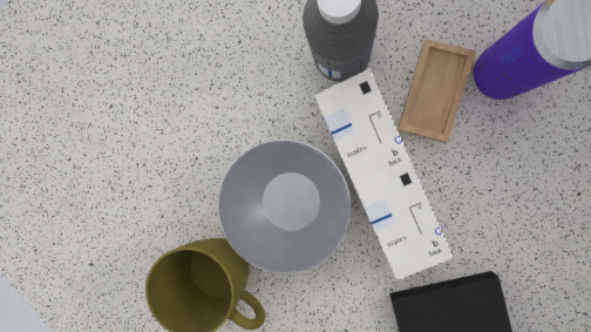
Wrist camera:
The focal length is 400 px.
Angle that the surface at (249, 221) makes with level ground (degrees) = 52
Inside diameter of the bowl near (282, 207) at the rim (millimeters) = 123
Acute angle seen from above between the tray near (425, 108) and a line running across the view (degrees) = 75
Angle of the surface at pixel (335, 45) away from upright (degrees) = 30
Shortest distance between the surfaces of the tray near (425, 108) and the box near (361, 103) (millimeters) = 8
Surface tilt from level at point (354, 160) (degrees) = 0
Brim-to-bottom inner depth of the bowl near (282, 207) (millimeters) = 54
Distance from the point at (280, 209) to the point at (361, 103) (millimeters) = 142
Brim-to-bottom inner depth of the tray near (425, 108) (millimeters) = 8
